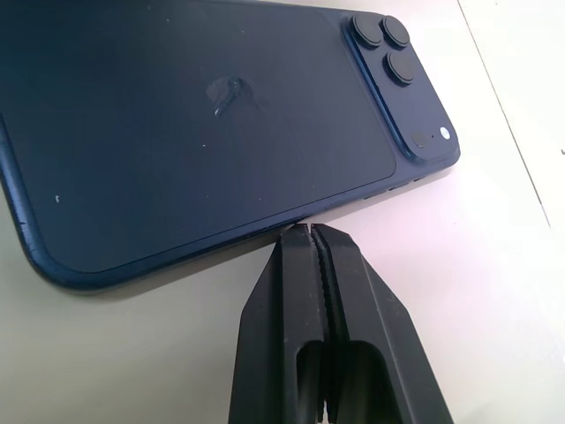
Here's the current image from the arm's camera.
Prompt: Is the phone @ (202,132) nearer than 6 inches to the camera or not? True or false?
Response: True.

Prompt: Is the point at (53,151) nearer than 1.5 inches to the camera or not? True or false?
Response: False.

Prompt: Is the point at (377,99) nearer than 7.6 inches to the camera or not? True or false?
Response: True.

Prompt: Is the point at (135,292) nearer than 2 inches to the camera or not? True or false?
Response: False.

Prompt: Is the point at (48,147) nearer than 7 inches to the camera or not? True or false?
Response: True.

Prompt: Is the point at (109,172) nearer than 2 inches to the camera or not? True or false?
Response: False.

